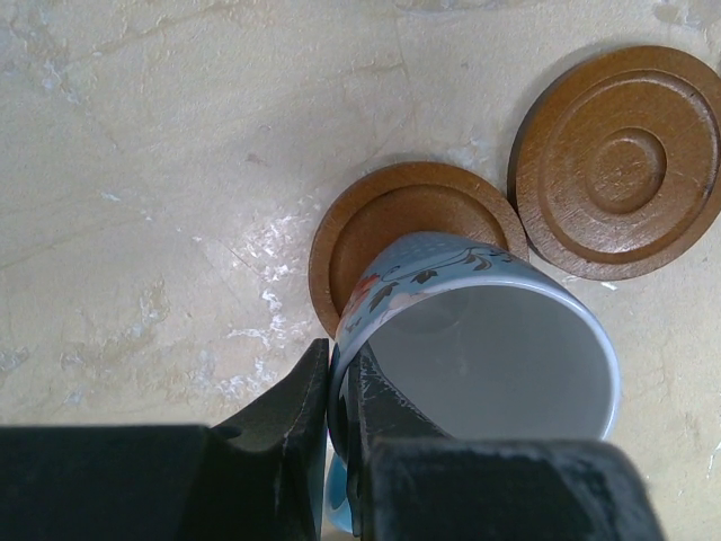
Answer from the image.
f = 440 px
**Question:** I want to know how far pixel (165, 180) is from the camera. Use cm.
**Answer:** 20.8cm.

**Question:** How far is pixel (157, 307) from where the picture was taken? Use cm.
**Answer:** 22.6cm.

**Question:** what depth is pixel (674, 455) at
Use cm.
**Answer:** 27.4cm.

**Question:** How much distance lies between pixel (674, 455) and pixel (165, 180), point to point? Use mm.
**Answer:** 338mm.

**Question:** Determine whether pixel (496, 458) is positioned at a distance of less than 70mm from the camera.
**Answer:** Yep.

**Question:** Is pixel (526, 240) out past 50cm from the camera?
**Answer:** Nope.

